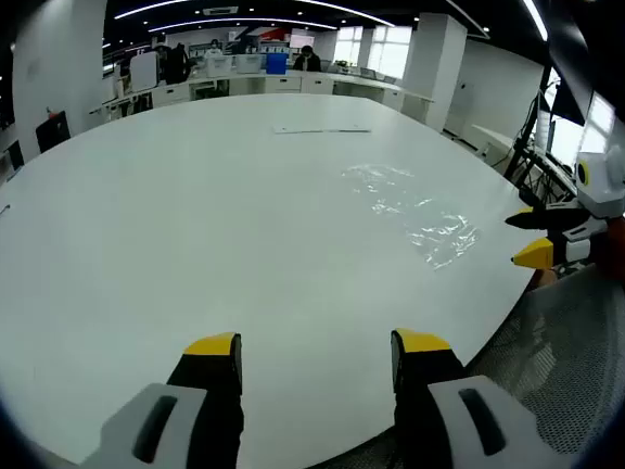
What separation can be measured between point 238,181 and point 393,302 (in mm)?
289

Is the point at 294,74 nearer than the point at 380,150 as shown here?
No

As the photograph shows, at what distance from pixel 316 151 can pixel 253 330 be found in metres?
0.39

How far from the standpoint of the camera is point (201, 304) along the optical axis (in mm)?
197

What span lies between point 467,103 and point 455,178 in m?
4.36

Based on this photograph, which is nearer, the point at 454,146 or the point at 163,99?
the point at 454,146

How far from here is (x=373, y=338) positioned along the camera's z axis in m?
0.19

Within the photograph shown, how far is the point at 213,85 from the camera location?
3.09 meters

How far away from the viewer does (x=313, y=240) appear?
0.28m

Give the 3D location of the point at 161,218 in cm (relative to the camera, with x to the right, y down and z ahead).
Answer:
(-21.3, -2.1, 27.2)

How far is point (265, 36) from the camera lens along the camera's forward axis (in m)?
3.97

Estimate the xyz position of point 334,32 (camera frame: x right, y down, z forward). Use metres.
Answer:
(0.590, -5.596, 4.499)

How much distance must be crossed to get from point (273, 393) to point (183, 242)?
0.647ft

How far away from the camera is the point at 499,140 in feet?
4.87

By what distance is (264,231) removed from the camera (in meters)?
0.28

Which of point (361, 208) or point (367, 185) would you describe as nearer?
point (361, 208)

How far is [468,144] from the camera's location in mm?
3452

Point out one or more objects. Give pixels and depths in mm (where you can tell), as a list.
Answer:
- clear zip bag (415, 212)
- white bench (158, 218): 272 mm
